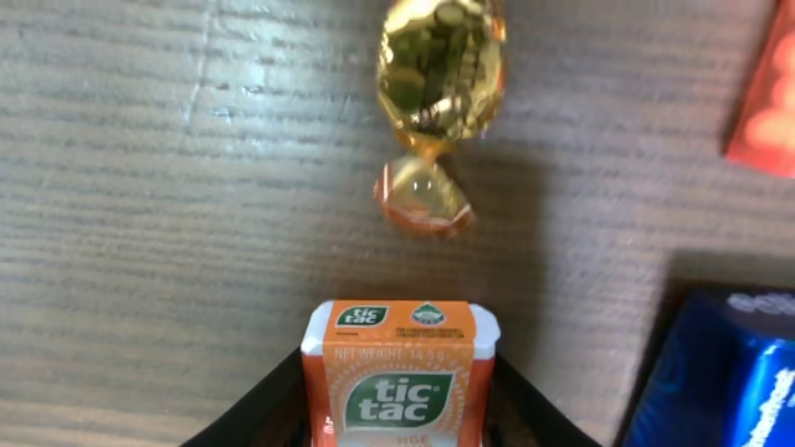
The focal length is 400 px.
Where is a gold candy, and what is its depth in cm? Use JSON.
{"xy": [440, 55], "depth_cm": 6.4}
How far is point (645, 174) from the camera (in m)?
0.076
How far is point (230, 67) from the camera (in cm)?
7.3
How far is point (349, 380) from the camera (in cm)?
7.4
